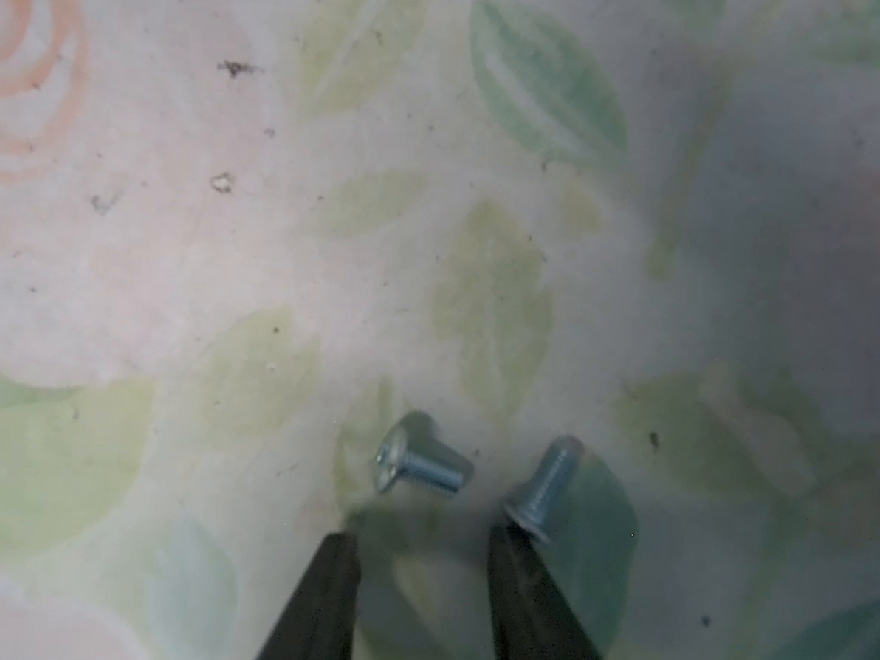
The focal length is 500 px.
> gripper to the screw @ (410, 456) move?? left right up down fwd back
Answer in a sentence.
For the tool tip to get to the screw @ (410, 456), move it 0.000 m to the right, 0.013 m up and 0.008 m forward.
